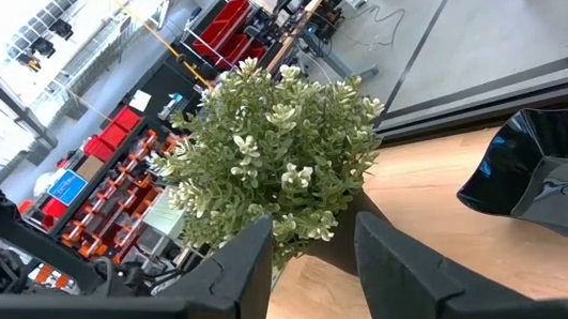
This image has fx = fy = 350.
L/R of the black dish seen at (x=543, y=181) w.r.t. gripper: right
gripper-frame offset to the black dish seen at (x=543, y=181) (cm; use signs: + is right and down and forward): [18.4, 4.2, 13.5]
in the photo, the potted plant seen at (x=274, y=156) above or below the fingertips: above
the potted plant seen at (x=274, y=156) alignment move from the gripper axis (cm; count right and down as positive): [-1.2, 2.5]
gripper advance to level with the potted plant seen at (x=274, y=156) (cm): 14.0
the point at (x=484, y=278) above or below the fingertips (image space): below
